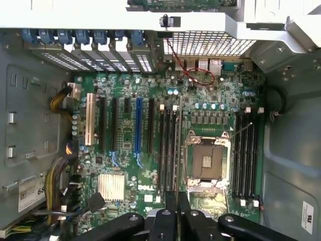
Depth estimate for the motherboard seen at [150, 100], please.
approx. 12.8 in
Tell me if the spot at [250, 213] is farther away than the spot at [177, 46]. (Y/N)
Y
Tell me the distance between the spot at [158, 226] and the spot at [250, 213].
approx. 11.9 in
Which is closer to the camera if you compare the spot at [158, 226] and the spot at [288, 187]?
the spot at [158, 226]
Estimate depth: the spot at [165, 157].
approx. 13.0 in
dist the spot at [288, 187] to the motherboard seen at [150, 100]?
approx. 9.1 in
